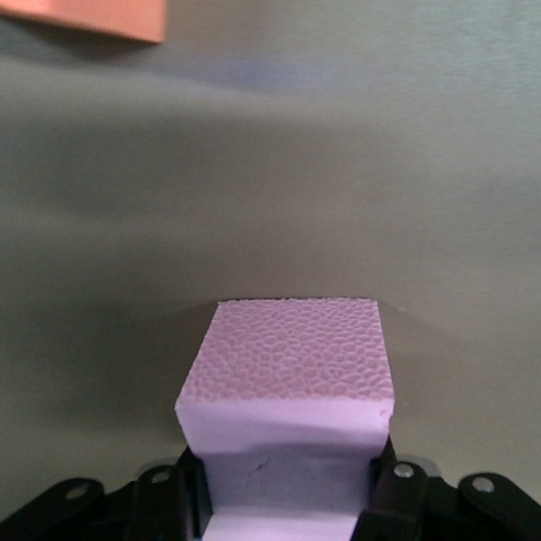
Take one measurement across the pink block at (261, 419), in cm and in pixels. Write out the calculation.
Real size ≈ 5.6 cm
Edges: (179, 420), (389, 418)
Size in pixels = √((389 − 179)² + (420 − 418)²) = 210 px
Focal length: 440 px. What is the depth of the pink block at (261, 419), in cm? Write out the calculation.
Distance = focal length × real size / size in pixels = 440 × 5.6 / 210 = 11.7 cm
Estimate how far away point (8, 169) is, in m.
0.148
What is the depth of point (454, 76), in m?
0.133
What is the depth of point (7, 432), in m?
0.193
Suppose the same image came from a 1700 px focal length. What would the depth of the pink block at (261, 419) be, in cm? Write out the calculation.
Distance = focal length × real size / size in pixels = 1700 × 5.6 / 210 = 45.3 cm
